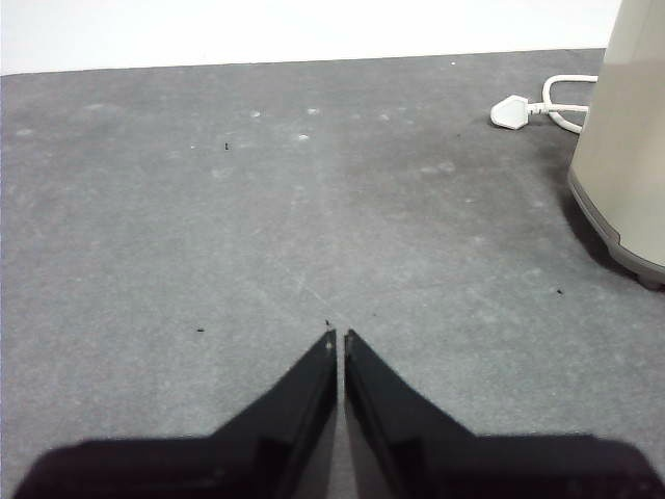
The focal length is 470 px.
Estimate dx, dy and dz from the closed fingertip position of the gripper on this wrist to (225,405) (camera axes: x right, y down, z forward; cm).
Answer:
(-5.6, 5.0, 10.0)

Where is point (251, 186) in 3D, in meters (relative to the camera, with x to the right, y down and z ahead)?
(-0.075, -0.054, 0.401)

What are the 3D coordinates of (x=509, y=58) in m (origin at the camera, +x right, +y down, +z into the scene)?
(0.245, -0.278, 0.687)

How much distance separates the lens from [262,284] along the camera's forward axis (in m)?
0.303

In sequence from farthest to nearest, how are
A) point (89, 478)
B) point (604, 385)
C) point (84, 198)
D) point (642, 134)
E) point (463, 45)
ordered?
point (463, 45) > point (84, 198) > point (642, 134) > point (604, 385) > point (89, 478)

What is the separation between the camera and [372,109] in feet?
1.772

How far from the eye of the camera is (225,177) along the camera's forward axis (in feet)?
1.359

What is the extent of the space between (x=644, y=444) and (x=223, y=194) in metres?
0.322

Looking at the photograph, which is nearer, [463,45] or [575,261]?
[575,261]

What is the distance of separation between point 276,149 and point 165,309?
8.77 inches

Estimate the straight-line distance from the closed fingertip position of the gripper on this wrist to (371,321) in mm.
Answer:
145

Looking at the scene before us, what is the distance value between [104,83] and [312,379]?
63.5 cm

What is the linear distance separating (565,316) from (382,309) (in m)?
0.107

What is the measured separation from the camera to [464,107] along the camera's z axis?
0.542 meters

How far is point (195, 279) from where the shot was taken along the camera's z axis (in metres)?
0.308

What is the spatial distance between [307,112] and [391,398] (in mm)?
480

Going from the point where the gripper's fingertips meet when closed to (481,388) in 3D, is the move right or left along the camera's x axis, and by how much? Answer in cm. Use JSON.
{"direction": "right", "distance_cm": 7.2}

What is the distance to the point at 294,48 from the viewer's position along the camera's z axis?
68.0 centimetres

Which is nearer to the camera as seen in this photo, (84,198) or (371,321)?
(371,321)

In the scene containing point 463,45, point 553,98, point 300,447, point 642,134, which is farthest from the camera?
point 463,45

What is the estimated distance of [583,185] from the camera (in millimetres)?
344

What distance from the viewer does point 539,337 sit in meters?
0.267

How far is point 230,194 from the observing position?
1.279 feet

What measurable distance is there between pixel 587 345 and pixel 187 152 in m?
0.370

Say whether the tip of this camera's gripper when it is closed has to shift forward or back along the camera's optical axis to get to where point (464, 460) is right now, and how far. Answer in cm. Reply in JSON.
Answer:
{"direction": "back", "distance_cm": 7.9}

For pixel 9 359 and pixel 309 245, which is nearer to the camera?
pixel 9 359

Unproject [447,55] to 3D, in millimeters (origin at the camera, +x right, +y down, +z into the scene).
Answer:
(159, -289, 704)
